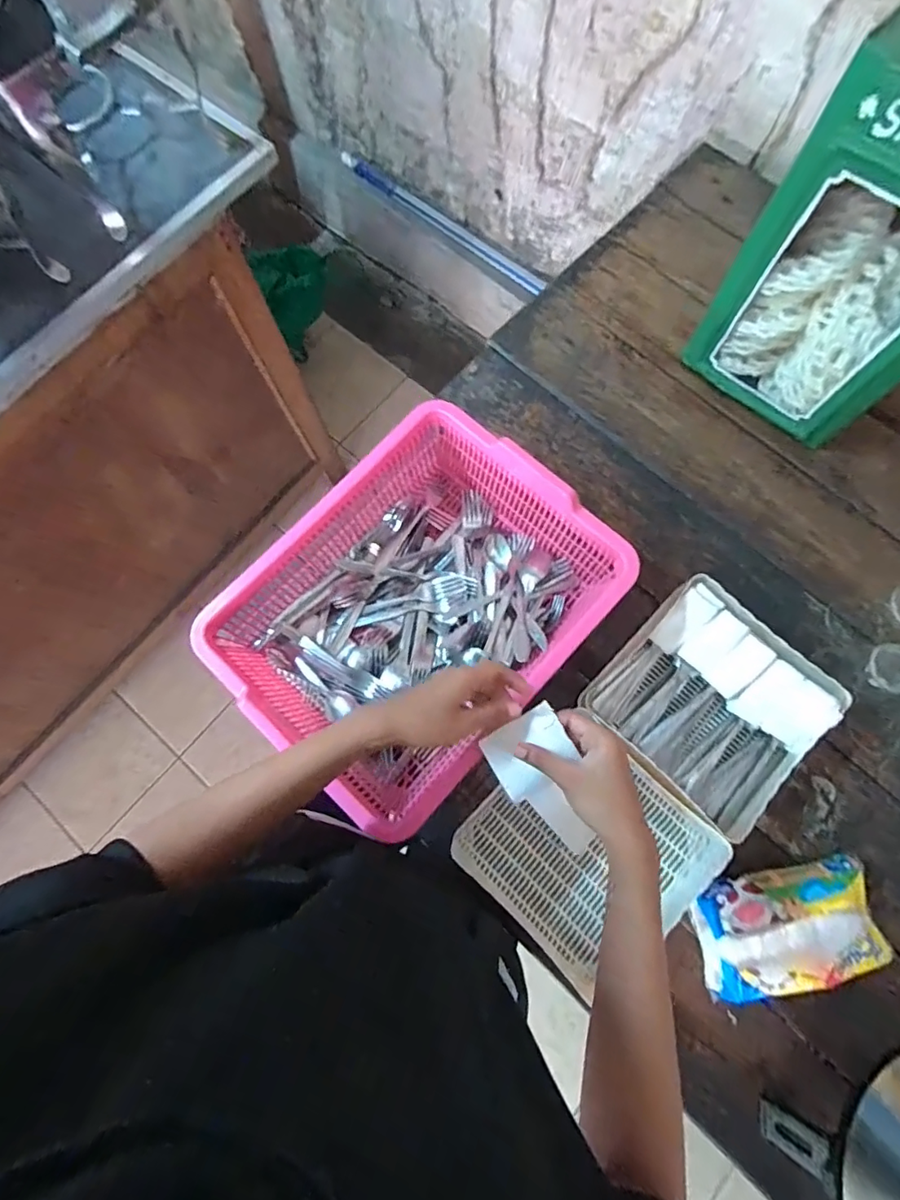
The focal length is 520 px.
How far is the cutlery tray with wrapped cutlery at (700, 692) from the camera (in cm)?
59.5
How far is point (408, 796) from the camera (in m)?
0.531
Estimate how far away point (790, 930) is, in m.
0.512
